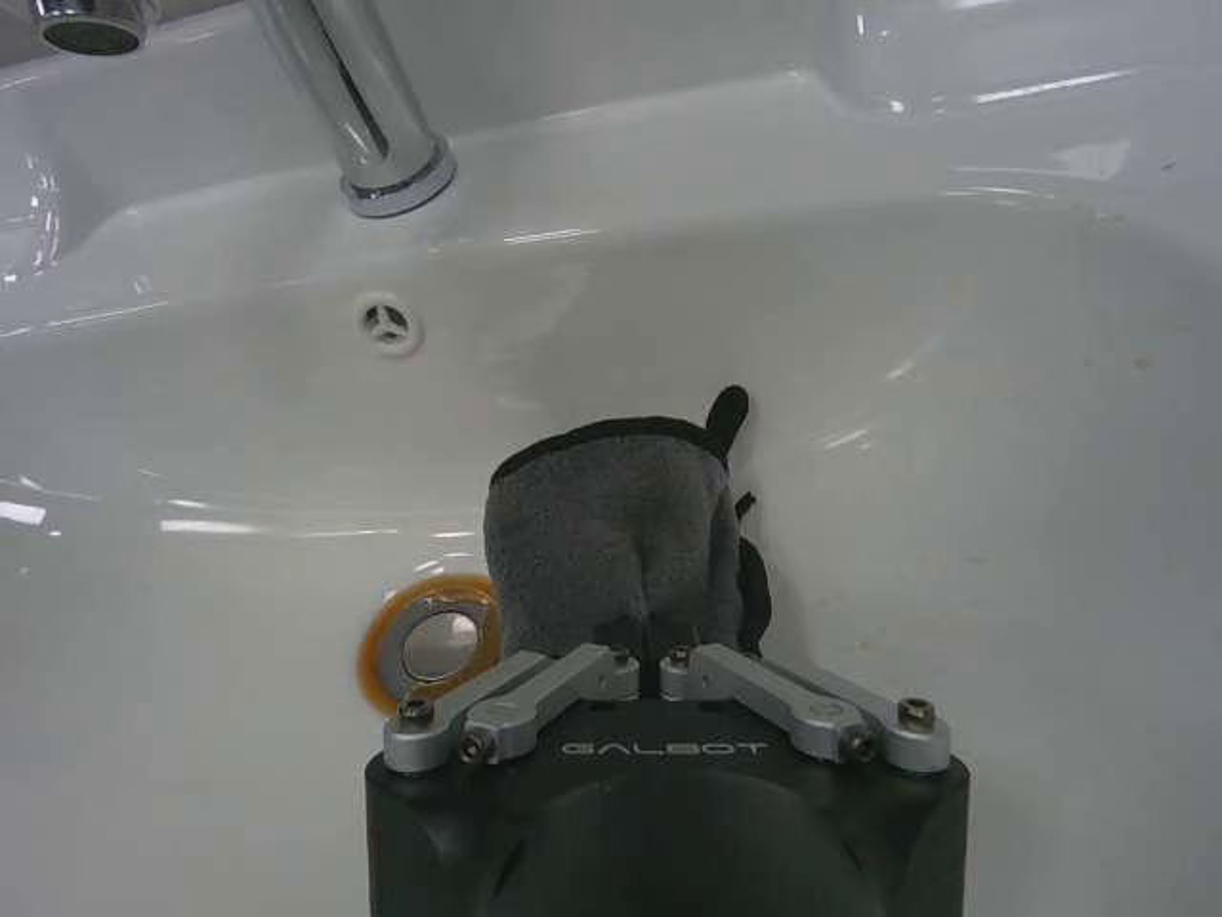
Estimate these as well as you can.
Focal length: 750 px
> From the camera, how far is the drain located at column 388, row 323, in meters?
~0.302 meters
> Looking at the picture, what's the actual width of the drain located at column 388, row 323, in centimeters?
~2.9 centimeters
